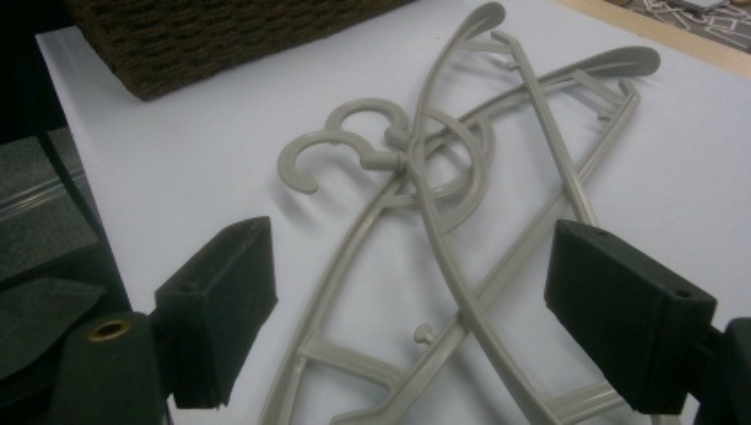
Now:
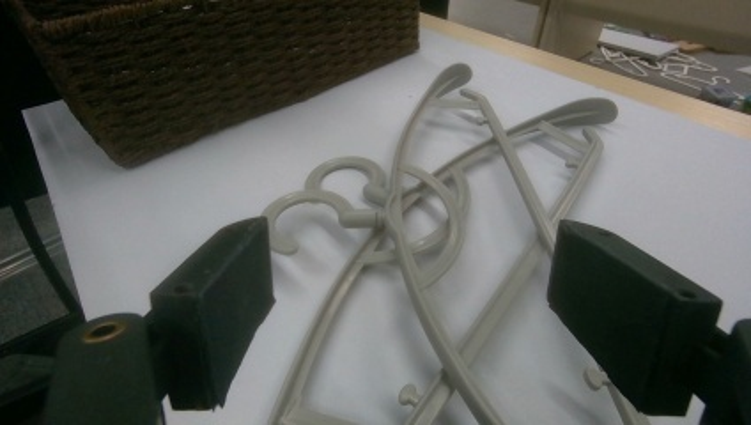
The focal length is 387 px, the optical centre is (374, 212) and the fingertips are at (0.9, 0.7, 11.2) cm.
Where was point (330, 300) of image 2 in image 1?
[348, 242]
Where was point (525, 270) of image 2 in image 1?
[548, 220]
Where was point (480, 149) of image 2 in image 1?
[509, 97]
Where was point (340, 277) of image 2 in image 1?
[359, 219]
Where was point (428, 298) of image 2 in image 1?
[448, 243]
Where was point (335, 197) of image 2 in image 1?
[356, 138]
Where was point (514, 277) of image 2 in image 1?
[536, 227]
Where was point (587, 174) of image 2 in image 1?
[619, 128]
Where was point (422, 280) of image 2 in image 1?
[442, 226]
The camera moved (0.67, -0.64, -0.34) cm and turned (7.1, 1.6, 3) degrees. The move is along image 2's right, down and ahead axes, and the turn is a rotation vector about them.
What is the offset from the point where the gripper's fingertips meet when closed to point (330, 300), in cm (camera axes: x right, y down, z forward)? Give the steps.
Same point in image 1: (348, 242)
Lens distortion: small
With the camera's turn undone = (348, 242) rotated by (-7.1, -1.6, -3) degrees = (339, 293)
Shift in x = 339 − 330 = 9 px, too small to triangulate
Depth by eye ≈ 23.1 cm
Right of the camera = (x − centre x) × depth / focal length = (330 − 374) × 23.1 / 387 = -2.6 cm
Down from the camera = (y − centre y) × depth / focal length = (300 − 212) × 23.1 / 387 = 5.3 cm
Offset = (right, down, depth) − fingertips = (-2.6, 5.3, 23.1) − (0.9, 0.7, 11.2) = (-3.5, 4.6, 11.9) cm
Is that point where the fingertips would close? no
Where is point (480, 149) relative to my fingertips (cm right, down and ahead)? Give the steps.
Same point in image 1: (509, 97)
Lens distortion: small
With the camera's turn undone = (509, 97) rotated by (-7.1, -1.6, -3) degrees = (489, 142)
Shift in x = 489 − 480 = 9 px, too small to triangulate
Depth by eye ≈ 32.8 cm
Right of the camera = (x − centre x) × depth / focal length = (480 − 374) × 32.8 / 387 = 9.0 cm
Down from the camera = (y − centre y) × depth / focal length = (149 − 212) × 32.8 / 387 = -5.3 cm
Offset = (right, down, depth) − fingertips = (9.0, -5.3, 32.8) − (0.9, 0.7, 11.2) = (8.1, -6.0, 21.6) cm
Is that point where the fingertips would close? no
